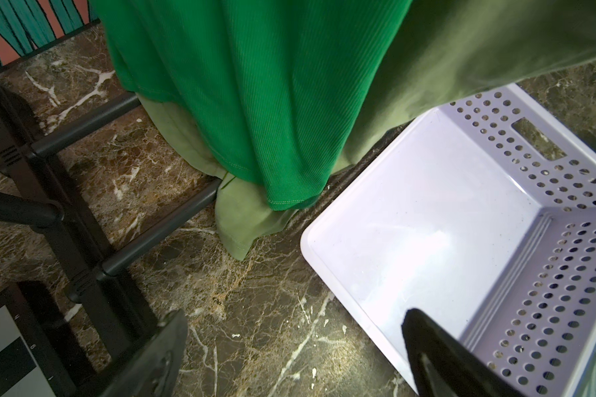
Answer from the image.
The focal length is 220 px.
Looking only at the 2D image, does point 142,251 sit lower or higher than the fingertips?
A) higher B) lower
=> A
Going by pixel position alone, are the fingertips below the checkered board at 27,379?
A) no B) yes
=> A
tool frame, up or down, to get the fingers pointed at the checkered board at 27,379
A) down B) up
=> A
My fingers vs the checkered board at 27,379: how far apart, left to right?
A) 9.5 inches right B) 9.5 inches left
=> B
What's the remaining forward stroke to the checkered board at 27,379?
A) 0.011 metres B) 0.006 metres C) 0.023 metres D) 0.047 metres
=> D
